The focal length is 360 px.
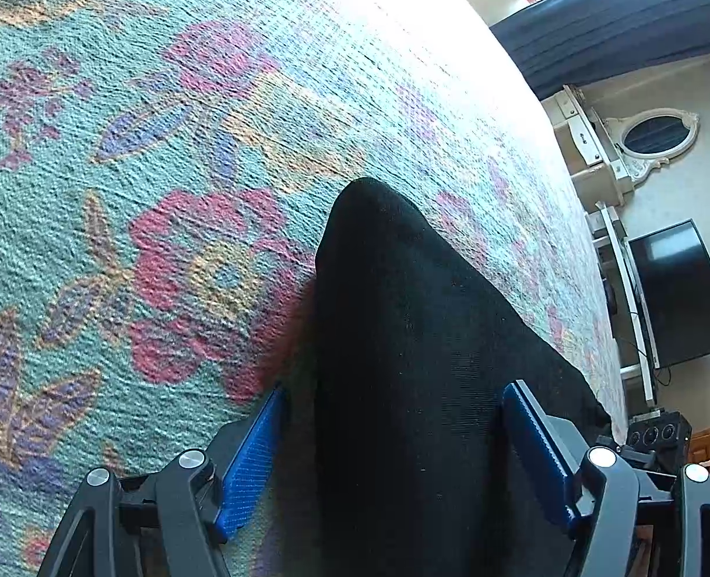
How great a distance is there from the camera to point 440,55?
14.96 inches

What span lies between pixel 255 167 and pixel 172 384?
84 mm

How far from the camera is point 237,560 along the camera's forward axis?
3.09 inches

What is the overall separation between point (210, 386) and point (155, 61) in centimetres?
12.1

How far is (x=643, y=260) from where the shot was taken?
1561 mm

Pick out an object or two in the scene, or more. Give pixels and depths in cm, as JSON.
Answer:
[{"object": "floral bedspread", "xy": [104, 166], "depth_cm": 8.4}]

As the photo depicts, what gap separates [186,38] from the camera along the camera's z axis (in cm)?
11.5

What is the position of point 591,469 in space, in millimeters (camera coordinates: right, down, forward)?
(55, 43, 63)

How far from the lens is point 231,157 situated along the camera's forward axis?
0.12m

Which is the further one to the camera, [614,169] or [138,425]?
[614,169]

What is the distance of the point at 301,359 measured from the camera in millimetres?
121

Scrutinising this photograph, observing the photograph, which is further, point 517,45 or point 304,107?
point 517,45

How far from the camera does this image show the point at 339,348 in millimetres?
111

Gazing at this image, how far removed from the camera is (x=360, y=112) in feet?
0.64

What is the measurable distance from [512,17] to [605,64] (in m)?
0.92

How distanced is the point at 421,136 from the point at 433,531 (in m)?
0.25

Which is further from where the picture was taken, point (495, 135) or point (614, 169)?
point (614, 169)

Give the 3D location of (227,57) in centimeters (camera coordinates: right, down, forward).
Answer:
(-6.1, -10.3, 12.9)
